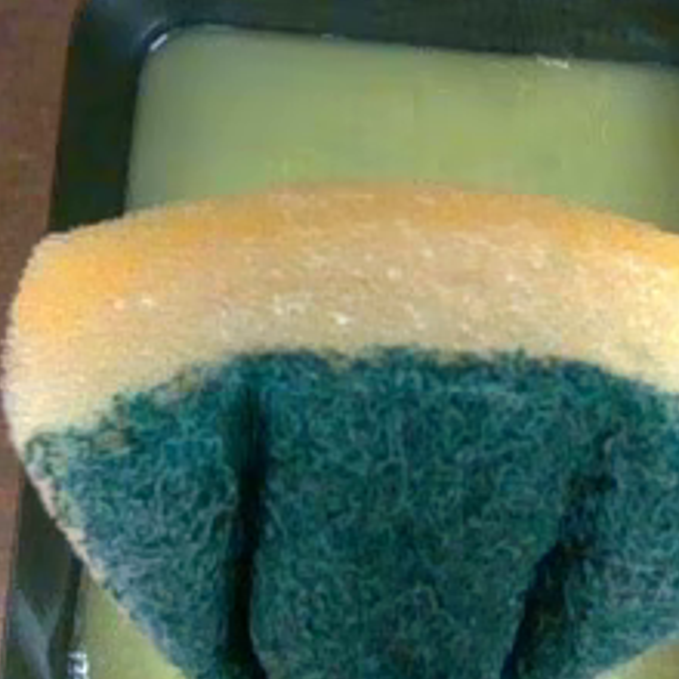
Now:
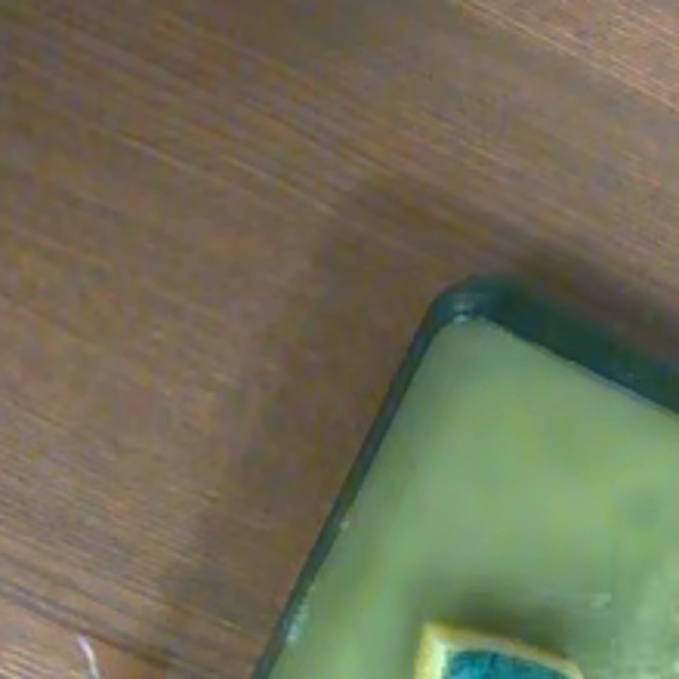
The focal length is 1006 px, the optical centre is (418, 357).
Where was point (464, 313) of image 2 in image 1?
[162, 30]
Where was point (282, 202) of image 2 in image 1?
out of view
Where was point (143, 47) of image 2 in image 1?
out of view
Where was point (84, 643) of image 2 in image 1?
out of view
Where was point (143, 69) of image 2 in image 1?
out of view
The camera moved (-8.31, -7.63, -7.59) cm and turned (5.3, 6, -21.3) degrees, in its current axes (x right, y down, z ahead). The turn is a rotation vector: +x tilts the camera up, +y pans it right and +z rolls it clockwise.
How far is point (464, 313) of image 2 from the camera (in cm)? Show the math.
In image 1: (162, 30)
Lens distortion: small
Without the rotation = (162, 30) rotated by (-5.3, -6, 21.3) degrees = (179, 32)
Parallax in x = 179 − 464 = -285 px
Pixels from centre = 179 − 418 = -239 px
Depth = (focal length × move right − pixels from centre × move ahead) / parallax = (1006 × (-8.31) − (-239) × (-7.59)) / (-285) = (-8359.86 − 1814.01) / (-285) = -10173.87 / (-285) = 35.7 cm
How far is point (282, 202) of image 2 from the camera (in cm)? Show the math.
In image 1: out of view, so can't triangulate
Depth ≈ 36.9 cm
